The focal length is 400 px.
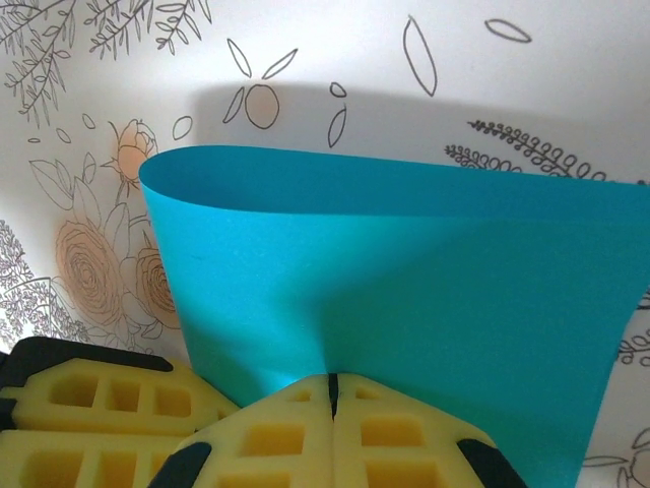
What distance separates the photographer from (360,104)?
2.92 inches

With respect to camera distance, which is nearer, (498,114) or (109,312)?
(498,114)

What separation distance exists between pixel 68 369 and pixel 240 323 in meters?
0.05

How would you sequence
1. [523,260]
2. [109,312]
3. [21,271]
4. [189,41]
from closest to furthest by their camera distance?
1. [523,260]
2. [189,41]
3. [109,312]
4. [21,271]

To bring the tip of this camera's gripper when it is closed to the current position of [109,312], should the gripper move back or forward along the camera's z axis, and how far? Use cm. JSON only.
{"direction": "forward", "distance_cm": 4.6}

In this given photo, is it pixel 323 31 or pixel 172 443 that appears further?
pixel 172 443

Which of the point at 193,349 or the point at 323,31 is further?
the point at 193,349

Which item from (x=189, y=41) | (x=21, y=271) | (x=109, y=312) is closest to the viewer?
(x=189, y=41)

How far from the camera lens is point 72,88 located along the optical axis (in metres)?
0.12

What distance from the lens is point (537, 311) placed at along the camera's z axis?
0.212 feet

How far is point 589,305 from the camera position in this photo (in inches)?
2.41

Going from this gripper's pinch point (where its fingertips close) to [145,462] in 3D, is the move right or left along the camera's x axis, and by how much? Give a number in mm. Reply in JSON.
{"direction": "left", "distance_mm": 42}

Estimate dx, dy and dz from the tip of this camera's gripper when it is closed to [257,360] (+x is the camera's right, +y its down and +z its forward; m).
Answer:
(-0.018, -0.007, 0.003)

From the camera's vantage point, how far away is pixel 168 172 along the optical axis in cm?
8.1

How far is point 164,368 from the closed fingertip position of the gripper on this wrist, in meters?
0.05

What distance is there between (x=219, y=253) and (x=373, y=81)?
0.04m

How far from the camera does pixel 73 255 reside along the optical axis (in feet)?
0.46

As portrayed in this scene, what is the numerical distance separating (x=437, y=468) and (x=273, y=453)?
0.03 m

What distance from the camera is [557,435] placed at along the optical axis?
7.1 cm

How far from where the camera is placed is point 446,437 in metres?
0.06

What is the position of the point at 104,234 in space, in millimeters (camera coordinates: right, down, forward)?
(-73, -3, 128)

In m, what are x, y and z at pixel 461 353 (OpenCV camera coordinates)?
(0.025, 0.021, 0.074)

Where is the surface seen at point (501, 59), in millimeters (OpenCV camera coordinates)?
(27, -29, 61)

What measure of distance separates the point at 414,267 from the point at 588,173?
3.1 centimetres

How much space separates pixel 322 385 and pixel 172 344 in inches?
2.54

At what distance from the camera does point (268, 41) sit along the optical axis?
0.263ft

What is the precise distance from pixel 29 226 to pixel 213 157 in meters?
0.11
